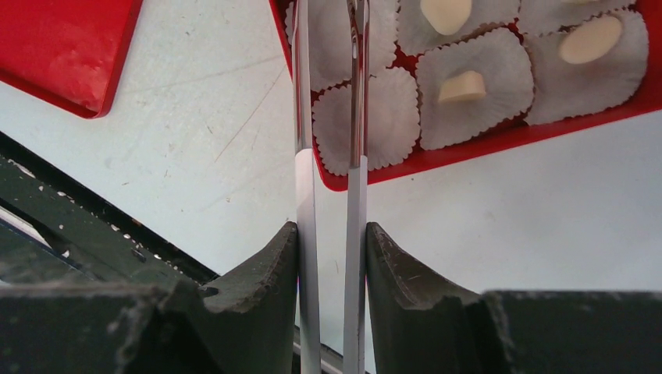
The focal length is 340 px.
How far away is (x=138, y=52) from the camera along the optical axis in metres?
0.265

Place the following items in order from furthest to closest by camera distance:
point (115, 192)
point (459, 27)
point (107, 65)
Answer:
point (115, 192)
point (107, 65)
point (459, 27)

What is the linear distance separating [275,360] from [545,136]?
0.230 metres

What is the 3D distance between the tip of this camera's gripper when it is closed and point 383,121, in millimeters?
133

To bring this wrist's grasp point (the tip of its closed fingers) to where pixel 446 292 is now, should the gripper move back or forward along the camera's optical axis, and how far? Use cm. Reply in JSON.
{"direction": "back", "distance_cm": 7.7}

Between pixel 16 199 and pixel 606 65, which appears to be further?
pixel 16 199

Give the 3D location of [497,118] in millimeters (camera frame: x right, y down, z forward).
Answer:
(123, -52, 251)

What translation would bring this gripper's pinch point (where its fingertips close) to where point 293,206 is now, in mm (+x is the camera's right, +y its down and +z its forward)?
(-36, 0, 154)

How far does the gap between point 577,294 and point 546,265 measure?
1.112 ft

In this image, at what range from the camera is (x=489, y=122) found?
251 millimetres

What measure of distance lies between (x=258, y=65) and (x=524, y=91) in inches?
8.05

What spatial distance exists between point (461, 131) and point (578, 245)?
0.556 feet

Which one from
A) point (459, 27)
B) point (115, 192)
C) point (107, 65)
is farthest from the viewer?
point (115, 192)

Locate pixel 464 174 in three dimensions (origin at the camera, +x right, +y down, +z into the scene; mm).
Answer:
(112, -12, 290)

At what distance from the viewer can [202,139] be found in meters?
0.286

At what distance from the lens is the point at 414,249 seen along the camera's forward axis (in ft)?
1.030

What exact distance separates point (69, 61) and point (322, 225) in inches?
9.69

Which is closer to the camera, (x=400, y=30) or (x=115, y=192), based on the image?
(x=400, y=30)

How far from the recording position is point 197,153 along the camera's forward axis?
0.290 metres

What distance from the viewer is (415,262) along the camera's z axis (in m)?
0.096

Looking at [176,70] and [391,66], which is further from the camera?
[176,70]

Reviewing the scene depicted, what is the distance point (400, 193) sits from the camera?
11.70 inches

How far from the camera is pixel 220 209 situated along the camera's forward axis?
0.306m

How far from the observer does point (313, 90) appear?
0.848 feet

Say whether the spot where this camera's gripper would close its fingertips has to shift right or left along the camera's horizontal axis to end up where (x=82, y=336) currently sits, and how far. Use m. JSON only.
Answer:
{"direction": "left", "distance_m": 0.023}

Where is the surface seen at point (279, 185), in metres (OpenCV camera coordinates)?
(-0.048, -0.002, 0.297)

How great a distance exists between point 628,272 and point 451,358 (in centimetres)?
38.7
